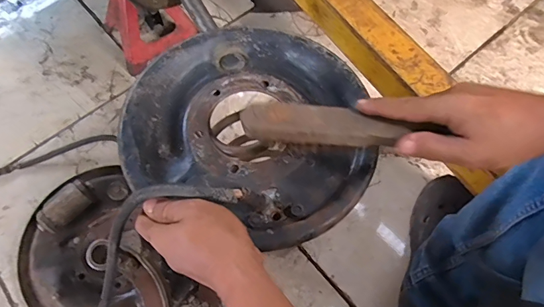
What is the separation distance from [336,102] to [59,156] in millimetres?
553

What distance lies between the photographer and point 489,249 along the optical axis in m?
0.50

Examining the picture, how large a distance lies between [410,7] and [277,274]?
65.2 centimetres

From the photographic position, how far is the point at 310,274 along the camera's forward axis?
26.44 inches

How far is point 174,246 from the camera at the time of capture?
13.89 inches

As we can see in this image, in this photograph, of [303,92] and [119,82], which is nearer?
[303,92]

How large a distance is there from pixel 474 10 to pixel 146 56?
71.8cm

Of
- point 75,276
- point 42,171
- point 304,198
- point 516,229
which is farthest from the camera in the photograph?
point 42,171

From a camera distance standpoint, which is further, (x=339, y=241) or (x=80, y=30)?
(x=80, y=30)

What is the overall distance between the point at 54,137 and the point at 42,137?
0.02 metres

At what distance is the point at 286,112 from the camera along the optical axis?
0.38 metres

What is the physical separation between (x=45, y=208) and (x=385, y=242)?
1.786 feet

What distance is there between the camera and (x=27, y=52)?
86.5 cm

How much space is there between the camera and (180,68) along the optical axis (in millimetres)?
482

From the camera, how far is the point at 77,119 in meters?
0.80

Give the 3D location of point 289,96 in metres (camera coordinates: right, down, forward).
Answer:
(0.020, -0.065, 0.471)

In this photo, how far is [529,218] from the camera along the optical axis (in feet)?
1.46

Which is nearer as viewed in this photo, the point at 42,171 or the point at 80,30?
the point at 42,171

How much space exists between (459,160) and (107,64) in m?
0.74

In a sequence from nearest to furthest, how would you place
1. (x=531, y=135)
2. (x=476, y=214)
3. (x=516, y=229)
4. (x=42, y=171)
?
(x=531, y=135) → (x=516, y=229) → (x=476, y=214) → (x=42, y=171)

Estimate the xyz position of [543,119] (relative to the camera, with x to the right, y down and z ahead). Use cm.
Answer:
(20.5, -2.6, 31.1)

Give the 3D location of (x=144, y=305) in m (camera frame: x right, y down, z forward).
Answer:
(-0.190, 0.227, 0.615)

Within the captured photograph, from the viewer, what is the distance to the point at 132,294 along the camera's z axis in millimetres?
643
